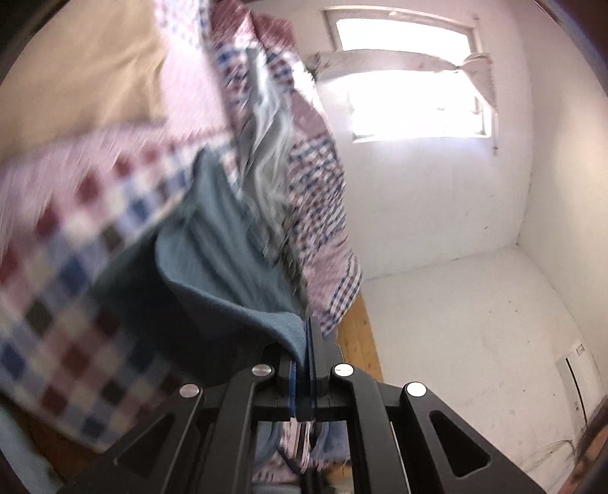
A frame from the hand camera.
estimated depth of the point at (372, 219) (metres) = 1.62
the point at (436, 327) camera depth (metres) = 1.43
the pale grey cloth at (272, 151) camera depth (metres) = 0.65
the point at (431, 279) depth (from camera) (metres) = 1.77
